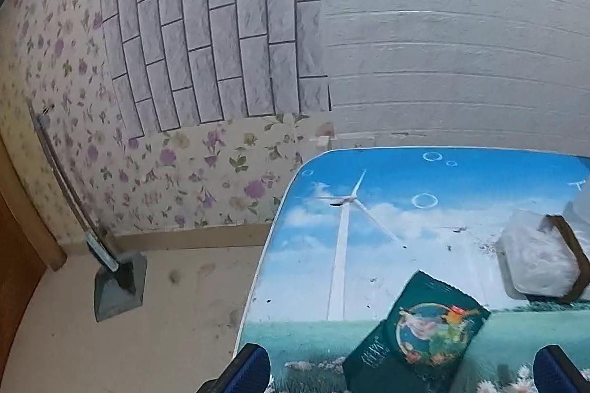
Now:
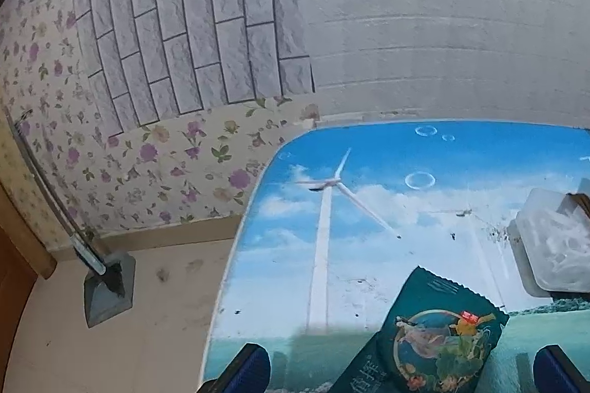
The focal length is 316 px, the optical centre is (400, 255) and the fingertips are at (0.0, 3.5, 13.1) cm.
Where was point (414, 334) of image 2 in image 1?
[413, 321]
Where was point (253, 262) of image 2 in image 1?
[282, 262]
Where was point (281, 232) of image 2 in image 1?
[306, 238]
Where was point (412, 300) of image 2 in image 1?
[413, 296]
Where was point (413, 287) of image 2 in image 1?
[414, 286]
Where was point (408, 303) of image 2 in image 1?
[409, 298]
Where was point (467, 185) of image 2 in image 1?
[464, 206]
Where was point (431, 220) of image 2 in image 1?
[431, 234]
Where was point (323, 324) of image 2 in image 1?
[340, 311]
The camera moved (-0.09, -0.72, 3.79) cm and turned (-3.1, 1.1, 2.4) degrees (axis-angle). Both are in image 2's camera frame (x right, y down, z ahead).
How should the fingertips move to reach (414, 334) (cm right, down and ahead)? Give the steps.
Same point in image 1: (413, 321)
Lens distortion: small
Corrected for the turn = (413, 321) rotated by (3.1, -1.1, -2.4) degrees = (409, 303)
Disparity in y = 303 - 334 = -31 px
Pixels from centre = 303 - 255 = 48 px
Depth = (focal length * move down - pixels from centre * move ahead) / disparity = (316 * (-0.72) - 48 * 3.79) / (-31) = (-227.52 - 181.92) / (-31) = -409.44 / (-31) = 13.2 cm
Right of the camera = (x - centre x) * depth / focal length = (414 - 400) * 13.2 / 316 = 0.6 cm
Down from the camera = (y - centre y) * depth / focal length = (334 - 255) * 13.2 / 316 = 3.3 cm
Offset = (right, down, depth) - fingertips = (0.6, 3.3, 13.2) - (0.0, 3.5, 13.1) = (0.6, -0.2, 0.1) cm
Between the fingers? yes
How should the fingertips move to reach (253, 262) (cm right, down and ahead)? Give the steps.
Same point in image 1: (282, 262)
Lens distortion: too large to triangulate
Estimated depth ≈ 16.6 cm
Right of the camera ≈ -8.3 cm
Down from the camera ≈ 0.4 cm
Offset = (right, down, depth) - fingertips = (-8.3, 0.4, 16.6) - (0.0, 3.5, 13.1) = (-8.3, -3.1, 3.5) cm
Between the fingers? no
